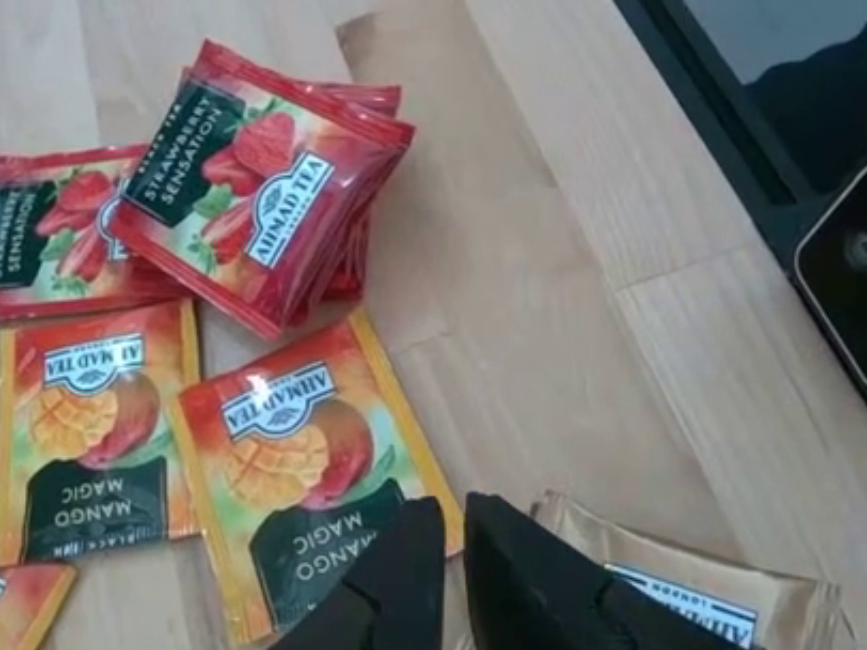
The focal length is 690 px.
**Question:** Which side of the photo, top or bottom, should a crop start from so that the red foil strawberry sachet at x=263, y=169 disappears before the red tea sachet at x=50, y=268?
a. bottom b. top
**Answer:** b

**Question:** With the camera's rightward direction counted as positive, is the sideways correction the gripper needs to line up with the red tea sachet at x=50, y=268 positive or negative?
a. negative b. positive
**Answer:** a

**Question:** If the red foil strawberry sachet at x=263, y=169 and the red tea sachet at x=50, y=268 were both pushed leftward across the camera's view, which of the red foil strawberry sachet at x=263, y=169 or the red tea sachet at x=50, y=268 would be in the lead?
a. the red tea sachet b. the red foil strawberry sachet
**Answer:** a

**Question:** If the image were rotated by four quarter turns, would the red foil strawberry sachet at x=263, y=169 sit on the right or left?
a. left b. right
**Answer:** a

